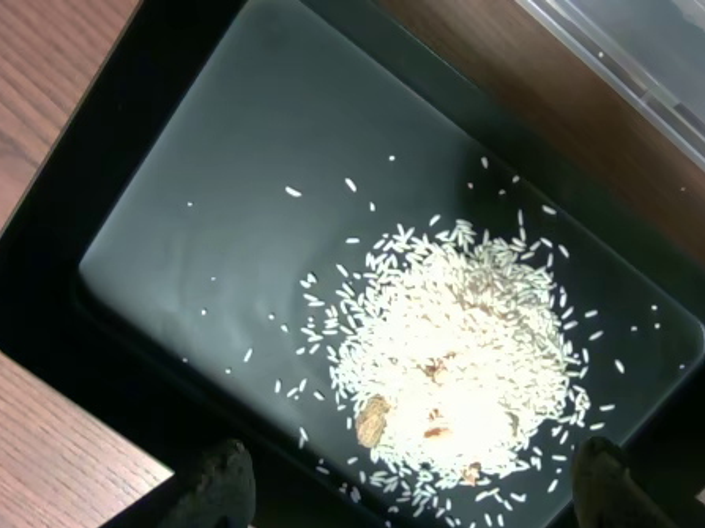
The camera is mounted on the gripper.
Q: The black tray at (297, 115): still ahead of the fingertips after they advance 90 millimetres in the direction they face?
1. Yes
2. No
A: 1. Yes
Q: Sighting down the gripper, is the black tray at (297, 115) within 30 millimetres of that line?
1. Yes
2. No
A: 2. No
